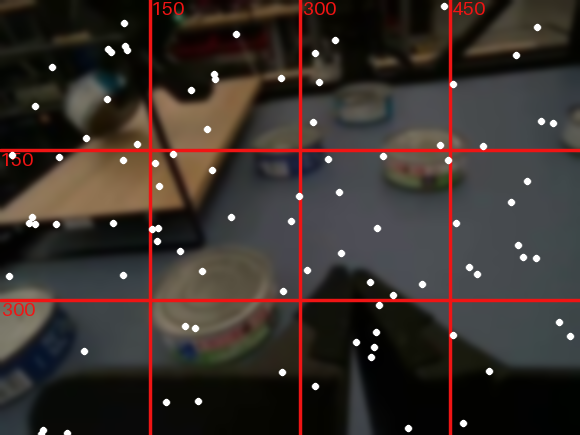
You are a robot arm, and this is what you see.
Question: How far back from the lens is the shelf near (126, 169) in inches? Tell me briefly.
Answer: Maybe 16.8 in.

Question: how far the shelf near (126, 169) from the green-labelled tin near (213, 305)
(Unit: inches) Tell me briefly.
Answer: The distance is about 9.3 in.

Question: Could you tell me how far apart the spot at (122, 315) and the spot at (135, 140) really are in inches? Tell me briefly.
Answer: Around 10.1 in, point to point.

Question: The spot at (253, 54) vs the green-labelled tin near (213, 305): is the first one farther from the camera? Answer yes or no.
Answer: yes

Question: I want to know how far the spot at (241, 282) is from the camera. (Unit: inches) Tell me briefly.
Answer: The spot at (241, 282) sits about 10.6 in away.

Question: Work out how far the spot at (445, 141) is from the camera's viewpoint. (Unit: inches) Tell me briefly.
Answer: Depth: 14.7 in.

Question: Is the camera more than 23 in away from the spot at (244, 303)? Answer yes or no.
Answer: no

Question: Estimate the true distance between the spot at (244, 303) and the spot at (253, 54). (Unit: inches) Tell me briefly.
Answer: Straight line: 131.6 in.

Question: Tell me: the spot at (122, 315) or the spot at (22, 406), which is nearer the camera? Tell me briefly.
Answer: That would be the spot at (22, 406).

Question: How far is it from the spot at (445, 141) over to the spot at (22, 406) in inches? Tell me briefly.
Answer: About 15.4 in, straight-line.

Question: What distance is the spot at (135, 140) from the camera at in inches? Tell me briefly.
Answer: It's roughly 19.4 in from the lens.

